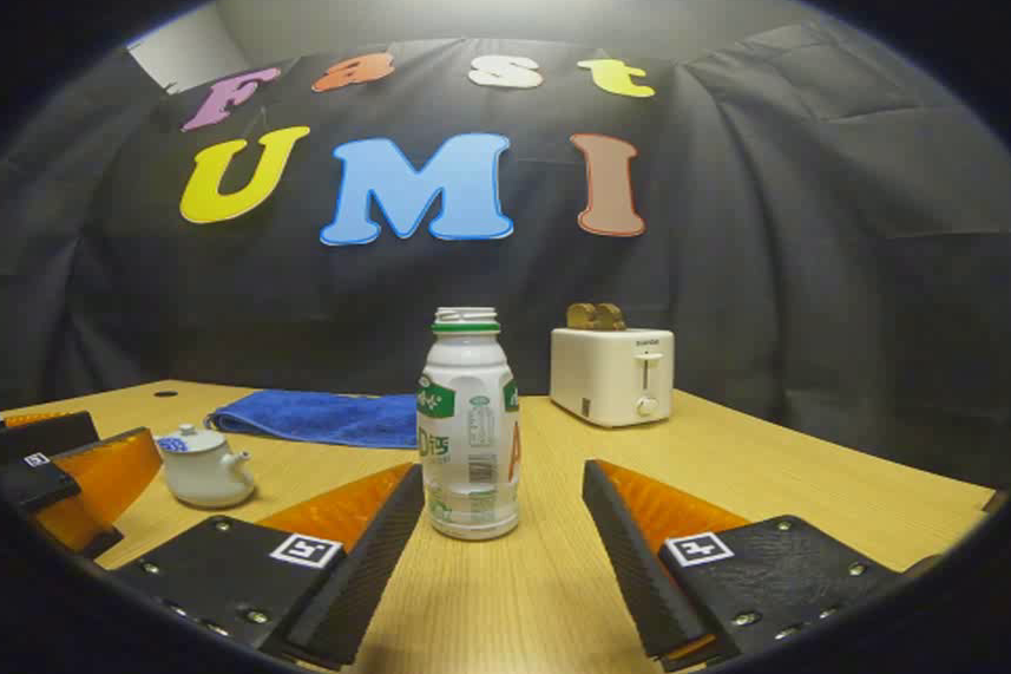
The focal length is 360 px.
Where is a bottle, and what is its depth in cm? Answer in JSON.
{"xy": [466, 388], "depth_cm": 19.8}
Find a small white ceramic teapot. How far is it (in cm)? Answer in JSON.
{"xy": [210, 483], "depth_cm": 18.4}
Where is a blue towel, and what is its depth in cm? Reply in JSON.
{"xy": [315, 418], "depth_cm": 41.0}
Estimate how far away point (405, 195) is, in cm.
58.6
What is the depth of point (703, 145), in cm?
55.4
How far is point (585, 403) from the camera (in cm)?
48.2
